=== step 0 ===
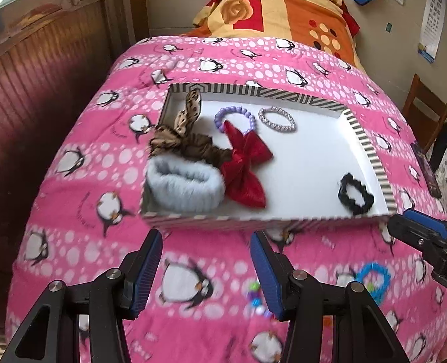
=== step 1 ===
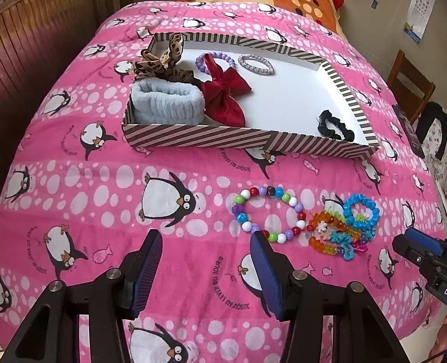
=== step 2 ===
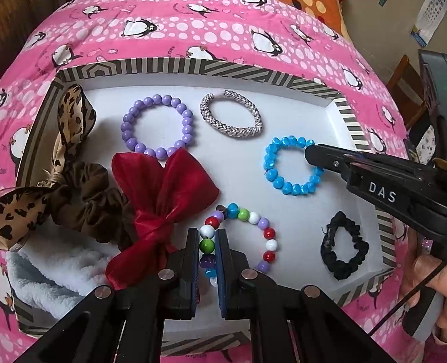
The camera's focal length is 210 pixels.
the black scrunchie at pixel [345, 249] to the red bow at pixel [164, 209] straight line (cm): 17.7
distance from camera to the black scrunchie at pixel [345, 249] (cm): 17.5
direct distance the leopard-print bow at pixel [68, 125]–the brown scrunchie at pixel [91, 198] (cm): 5.7
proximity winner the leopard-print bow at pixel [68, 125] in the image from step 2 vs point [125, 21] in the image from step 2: leopard-print bow at pixel [68, 125] in the image from step 2
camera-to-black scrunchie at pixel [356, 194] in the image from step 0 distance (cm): 25.8
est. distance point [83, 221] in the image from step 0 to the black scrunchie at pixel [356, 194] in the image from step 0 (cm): 36.6
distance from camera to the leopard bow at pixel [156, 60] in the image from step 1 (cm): 17.0
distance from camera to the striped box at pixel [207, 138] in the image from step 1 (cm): 19.9
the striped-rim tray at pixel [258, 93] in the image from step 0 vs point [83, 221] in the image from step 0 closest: point [83, 221] in the image from step 0
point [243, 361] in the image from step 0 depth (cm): 14.0
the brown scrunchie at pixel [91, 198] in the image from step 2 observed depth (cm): 11.0
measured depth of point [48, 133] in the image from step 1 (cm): 18.8
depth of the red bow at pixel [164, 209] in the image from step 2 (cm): 12.3
